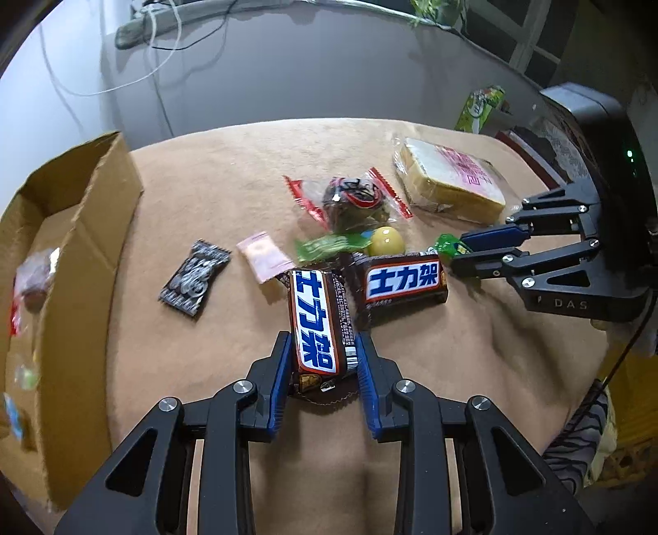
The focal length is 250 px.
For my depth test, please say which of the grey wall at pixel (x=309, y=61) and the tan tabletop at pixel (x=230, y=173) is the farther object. The grey wall
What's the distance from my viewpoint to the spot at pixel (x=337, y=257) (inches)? Approximately 5.8in
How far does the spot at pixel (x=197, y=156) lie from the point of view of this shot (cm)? Approximately 20.7cm
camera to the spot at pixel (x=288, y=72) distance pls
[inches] Approximately 19.3in
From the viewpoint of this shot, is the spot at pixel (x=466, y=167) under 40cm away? Yes
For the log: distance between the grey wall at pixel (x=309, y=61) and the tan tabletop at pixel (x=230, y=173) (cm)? Approximately 52.9cm
